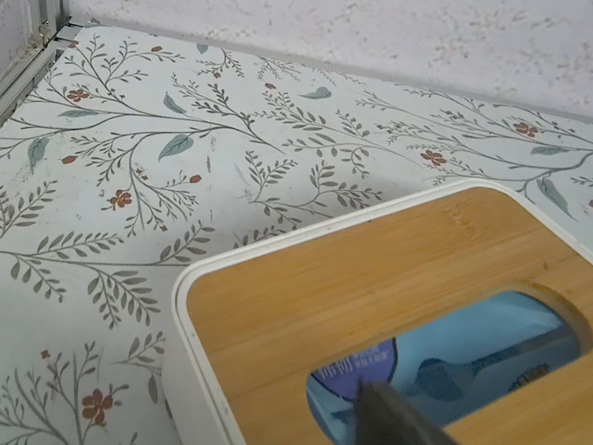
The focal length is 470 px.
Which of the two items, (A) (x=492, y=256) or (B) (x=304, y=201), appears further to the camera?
(B) (x=304, y=201)

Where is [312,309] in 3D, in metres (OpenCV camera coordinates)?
(0.003, 0.029, 0.190)

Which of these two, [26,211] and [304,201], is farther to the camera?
[304,201]

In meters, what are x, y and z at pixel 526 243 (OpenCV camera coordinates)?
(0.090, 0.005, 0.242)

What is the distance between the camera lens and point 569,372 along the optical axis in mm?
207

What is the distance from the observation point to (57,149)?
0.919ft

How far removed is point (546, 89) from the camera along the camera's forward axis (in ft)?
1.594

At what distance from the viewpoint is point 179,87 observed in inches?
13.97

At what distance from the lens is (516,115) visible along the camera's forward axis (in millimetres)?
430

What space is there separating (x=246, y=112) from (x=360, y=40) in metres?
0.159

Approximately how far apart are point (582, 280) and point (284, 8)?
30.5 cm

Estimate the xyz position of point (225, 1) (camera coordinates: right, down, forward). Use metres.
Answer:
(-0.065, -0.196, 0.425)

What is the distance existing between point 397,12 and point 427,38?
0.036 meters

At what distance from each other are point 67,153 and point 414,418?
259 mm

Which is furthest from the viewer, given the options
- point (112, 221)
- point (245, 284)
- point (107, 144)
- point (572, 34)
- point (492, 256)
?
point (572, 34)

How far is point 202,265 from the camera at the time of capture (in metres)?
0.186

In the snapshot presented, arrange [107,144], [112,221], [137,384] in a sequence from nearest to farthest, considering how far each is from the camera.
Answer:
1. [137,384]
2. [112,221]
3. [107,144]

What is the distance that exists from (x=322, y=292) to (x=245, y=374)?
46mm

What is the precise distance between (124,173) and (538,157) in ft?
0.961

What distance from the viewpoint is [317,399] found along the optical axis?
18.0 centimetres

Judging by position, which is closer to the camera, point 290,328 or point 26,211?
point 290,328

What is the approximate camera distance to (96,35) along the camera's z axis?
0.377 m

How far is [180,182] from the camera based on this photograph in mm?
291
